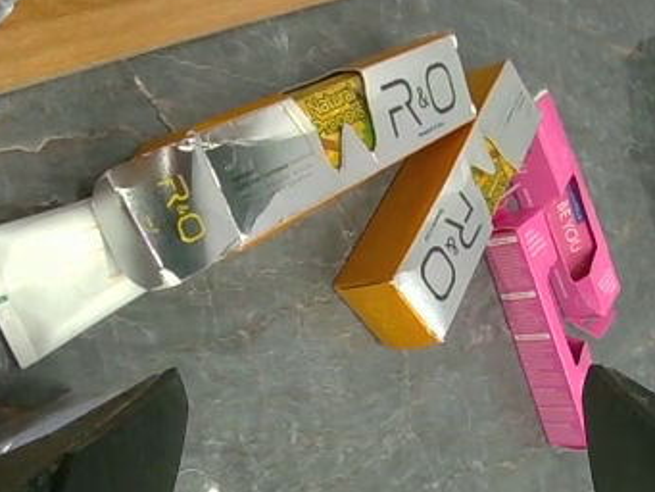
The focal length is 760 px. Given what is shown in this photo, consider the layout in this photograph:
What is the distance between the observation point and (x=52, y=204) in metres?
0.289

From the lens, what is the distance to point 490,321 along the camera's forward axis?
47.4cm

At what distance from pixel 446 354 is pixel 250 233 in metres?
0.184

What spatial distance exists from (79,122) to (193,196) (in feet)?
0.187

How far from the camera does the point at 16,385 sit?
26.8cm

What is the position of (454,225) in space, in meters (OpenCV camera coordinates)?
(0.066, -0.010, 0.389)

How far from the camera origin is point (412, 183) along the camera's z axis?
16.16 inches

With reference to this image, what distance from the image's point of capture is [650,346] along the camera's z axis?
0.641m

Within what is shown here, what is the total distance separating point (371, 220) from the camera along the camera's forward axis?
0.407 meters

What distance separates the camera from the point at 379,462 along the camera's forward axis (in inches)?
15.19

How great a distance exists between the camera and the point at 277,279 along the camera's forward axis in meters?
0.358

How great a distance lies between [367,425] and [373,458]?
17mm

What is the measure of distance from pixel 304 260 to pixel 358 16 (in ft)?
0.488

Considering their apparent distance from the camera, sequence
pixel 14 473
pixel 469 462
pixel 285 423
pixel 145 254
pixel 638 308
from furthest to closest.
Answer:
1. pixel 638 308
2. pixel 469 462
3. pixel 285 423
4. pixel 145 254
5. pixel 14 473

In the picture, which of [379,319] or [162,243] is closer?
[162,243]

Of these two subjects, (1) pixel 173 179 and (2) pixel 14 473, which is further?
(1) pixel 173 179

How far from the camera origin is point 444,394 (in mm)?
431

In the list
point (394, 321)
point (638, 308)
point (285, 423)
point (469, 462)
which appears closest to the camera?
point (285, 423)

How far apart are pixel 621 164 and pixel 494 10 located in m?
0.208

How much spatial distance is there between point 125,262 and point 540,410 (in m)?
0.324

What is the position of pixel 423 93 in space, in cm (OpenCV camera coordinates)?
(5.0, -7.8, 38.8)

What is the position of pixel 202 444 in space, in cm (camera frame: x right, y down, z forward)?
(-5.2, 8.4, 31.6)

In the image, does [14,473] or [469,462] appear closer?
[14,473]
